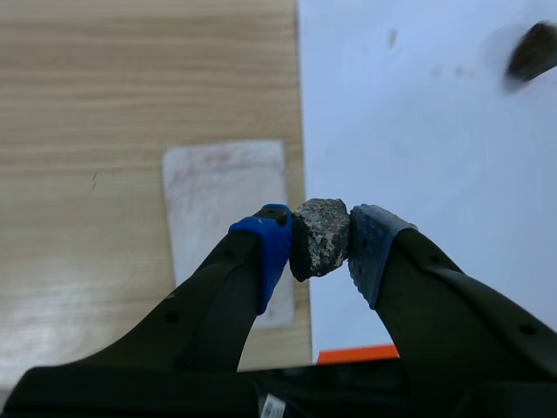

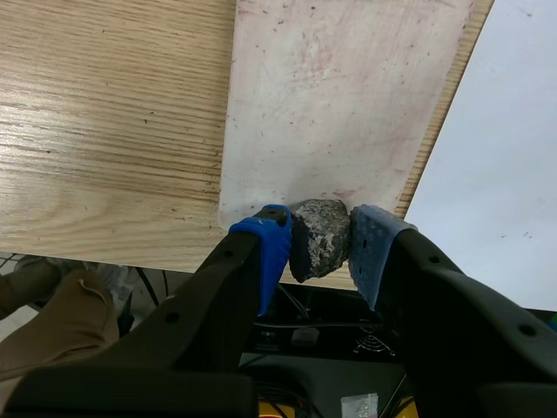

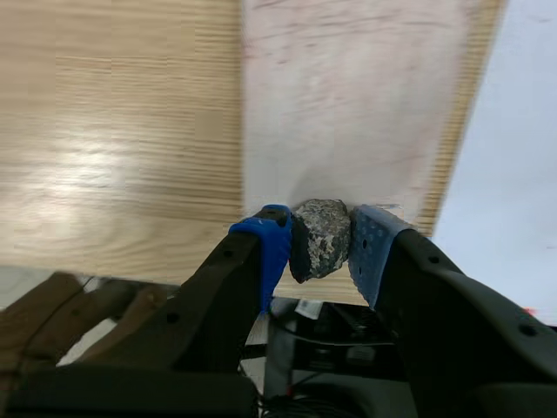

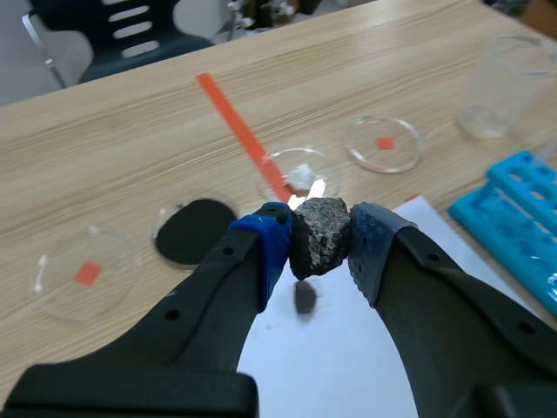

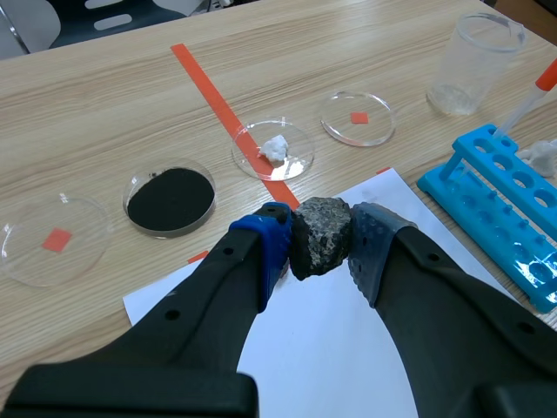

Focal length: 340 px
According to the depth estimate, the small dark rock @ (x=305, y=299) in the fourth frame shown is 28.0 cm from the camera.
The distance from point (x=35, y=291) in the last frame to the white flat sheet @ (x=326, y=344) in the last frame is 24.0 cm.
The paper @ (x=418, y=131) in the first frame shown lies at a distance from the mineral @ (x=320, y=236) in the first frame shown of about 10.0 cm.
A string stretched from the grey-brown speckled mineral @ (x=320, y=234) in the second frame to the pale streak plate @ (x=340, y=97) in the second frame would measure 5.4 cm.
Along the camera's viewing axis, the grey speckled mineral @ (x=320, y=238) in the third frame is 14.2 cm out.
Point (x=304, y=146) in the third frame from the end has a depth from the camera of 11.9 cm.
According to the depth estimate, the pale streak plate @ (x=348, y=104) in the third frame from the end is 11.1 cm from the camera.
